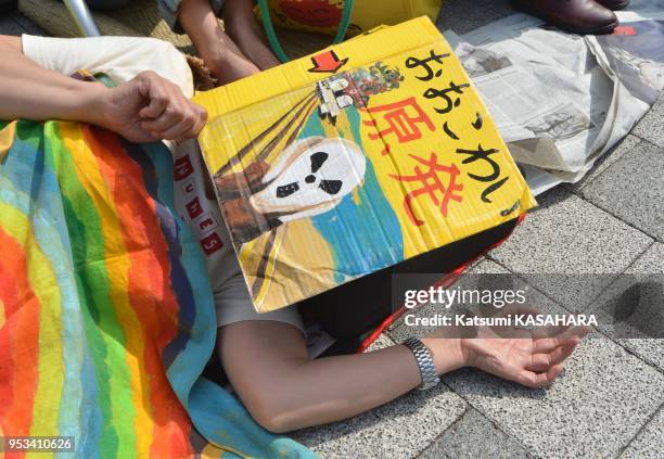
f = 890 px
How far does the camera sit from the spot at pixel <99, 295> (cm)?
102 cm
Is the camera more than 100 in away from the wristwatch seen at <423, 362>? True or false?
false
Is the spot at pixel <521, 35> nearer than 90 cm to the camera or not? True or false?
false
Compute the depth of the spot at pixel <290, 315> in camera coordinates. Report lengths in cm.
112 cm
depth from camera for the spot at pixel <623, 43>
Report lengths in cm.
151 cm
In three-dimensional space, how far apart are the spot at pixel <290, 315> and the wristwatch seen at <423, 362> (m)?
0.18 m
